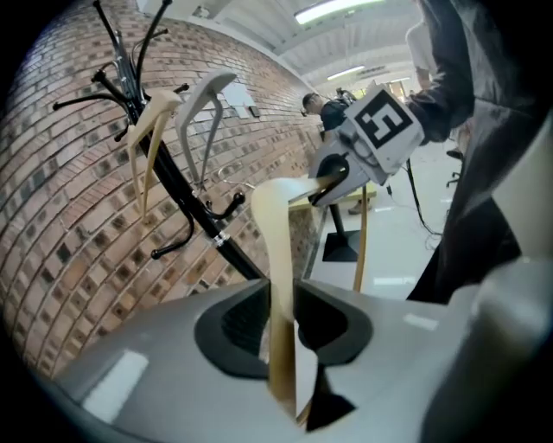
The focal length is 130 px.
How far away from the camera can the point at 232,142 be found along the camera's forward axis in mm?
622

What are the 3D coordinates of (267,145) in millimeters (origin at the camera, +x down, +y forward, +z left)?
(-518, 870, 77)

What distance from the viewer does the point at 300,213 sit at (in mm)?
1149

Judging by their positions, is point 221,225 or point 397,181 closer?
point 221,225

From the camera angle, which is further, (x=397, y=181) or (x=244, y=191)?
(x=397, y=181)

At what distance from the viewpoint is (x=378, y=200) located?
1511 millimetres

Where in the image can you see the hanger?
[278, 278]

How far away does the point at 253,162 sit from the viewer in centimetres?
74.2

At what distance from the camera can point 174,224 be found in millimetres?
388

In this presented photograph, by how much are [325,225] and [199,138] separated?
1.534 m

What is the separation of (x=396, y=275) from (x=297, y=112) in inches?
84.09

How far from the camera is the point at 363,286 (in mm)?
886

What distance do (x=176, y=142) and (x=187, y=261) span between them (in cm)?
46.2

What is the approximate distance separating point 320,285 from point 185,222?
1.628ft

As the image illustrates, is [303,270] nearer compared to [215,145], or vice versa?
[215,145]

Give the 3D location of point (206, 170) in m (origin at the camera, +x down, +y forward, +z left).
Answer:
(-0.201, 0.503, 0.308)

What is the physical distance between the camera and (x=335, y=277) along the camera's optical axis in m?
1.035

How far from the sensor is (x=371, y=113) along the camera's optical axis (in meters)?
0.105
